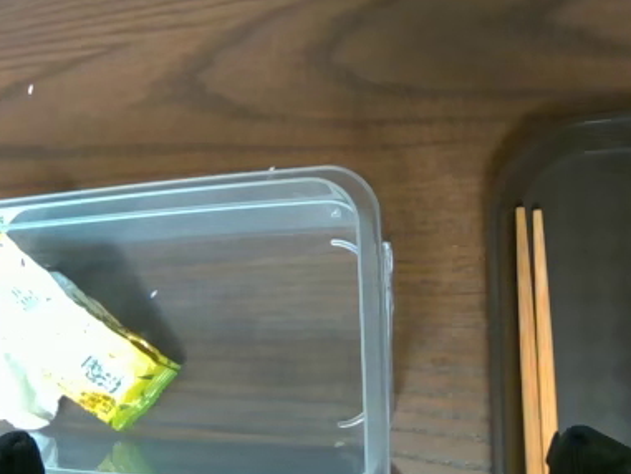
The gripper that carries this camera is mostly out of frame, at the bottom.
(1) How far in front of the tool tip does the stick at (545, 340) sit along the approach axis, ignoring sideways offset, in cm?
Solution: 14
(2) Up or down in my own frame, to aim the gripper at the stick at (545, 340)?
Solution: down
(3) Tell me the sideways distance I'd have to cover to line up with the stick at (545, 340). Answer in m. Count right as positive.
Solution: 0.12
